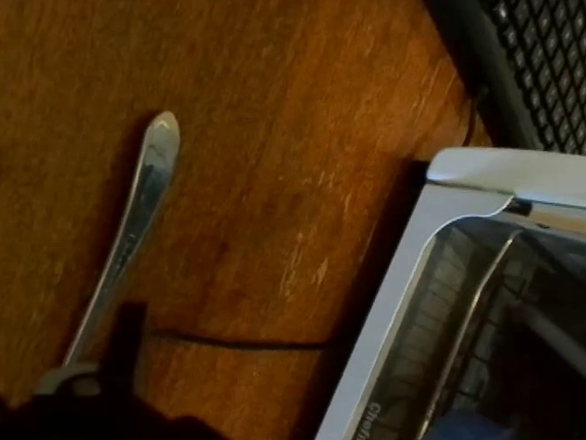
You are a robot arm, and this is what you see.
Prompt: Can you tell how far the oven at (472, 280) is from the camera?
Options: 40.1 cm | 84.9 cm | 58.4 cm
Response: 40.1 cm

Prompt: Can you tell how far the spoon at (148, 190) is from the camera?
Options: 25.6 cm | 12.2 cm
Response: 25.6 cm

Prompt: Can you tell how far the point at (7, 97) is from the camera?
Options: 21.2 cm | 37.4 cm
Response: 21.2 cm

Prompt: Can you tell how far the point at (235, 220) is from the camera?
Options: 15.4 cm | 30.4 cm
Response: 30.4 cm

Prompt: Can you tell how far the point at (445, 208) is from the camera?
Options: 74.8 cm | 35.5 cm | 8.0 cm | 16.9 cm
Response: 35.5 cm

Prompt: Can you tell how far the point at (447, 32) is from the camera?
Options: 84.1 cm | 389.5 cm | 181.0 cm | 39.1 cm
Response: 39.1 cm

